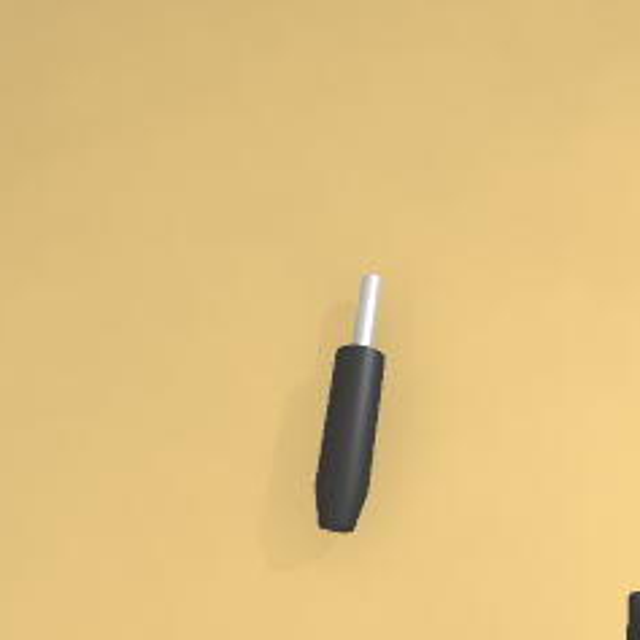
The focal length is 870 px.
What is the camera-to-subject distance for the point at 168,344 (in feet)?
0.63

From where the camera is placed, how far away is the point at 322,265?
0.633ft

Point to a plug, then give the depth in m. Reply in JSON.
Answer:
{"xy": [352, 419], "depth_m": 0.165}

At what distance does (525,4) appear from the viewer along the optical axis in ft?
0.71

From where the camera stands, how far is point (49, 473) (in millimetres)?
185

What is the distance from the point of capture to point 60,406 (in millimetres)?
191

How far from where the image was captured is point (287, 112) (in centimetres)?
21.5

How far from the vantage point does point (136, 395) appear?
0.19m
